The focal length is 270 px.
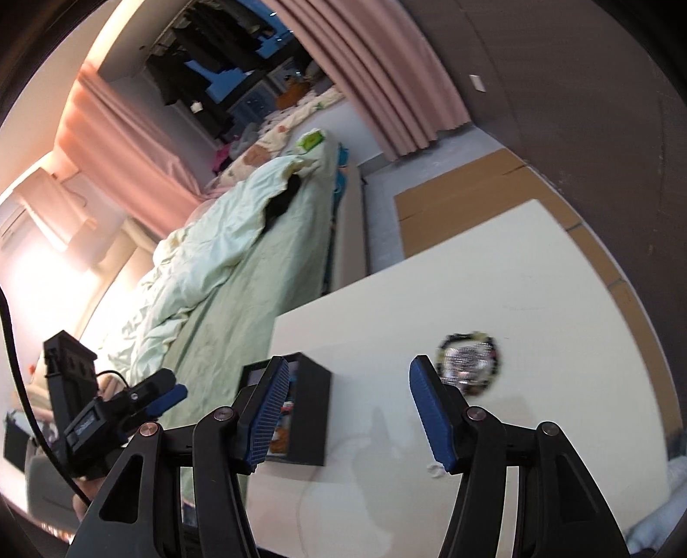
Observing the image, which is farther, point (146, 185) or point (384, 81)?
point (146, 185)

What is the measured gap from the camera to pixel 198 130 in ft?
7.134

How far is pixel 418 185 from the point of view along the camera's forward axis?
1.317 m

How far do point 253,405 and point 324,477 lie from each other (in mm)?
208

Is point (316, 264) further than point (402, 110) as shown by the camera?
No

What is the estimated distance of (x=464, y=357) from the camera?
217 mm

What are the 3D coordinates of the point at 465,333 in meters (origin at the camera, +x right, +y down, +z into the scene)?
(0.118, 0.051, 0.236)

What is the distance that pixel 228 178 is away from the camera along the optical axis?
1.778m

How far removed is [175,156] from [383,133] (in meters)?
1.462

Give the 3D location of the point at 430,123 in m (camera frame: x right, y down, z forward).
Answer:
(0.517, -0.949, 1.362)

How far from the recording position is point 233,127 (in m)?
2.306

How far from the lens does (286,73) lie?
6.398ft

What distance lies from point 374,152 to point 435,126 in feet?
1.464

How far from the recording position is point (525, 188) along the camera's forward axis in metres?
0.846

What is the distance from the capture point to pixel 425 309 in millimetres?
283

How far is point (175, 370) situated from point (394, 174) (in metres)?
1.511

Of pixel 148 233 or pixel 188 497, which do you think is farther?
pixel 148 233
